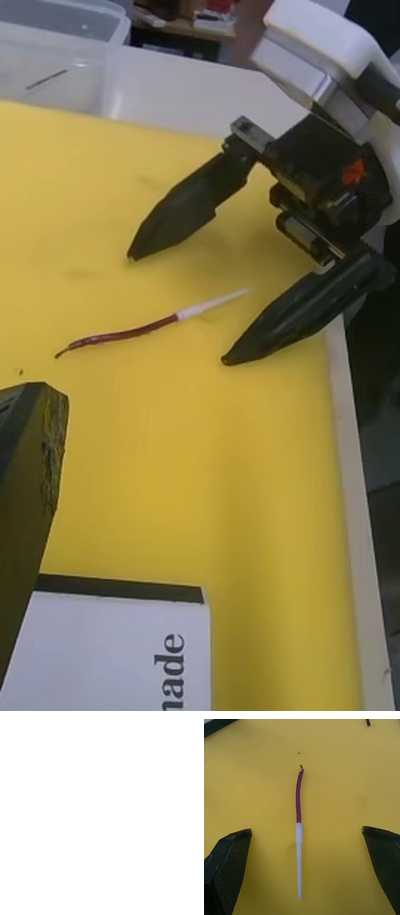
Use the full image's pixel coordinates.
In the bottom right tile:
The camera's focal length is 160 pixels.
Give the depth of point (303, 847) relative to the camera.
102 mm
point (245, 864) or the dark red candle at (298, 796) nearer to camera
Point (245, 864)
Tell which is farther away: point (258, 887) or point (217, 860).
Point (258, 887)
At what distance from the camera does point (304, 854) appear?
100 mm
Report the depth value at point (312, 846).
103 mm
camera to point (318, 842) distance pls
105 mm
Straight-line distance, the dark red candle at (298, 796) to point (304, 854)?
40 mm
how far away is point (245, 864) from point (312, 846)
42 mm
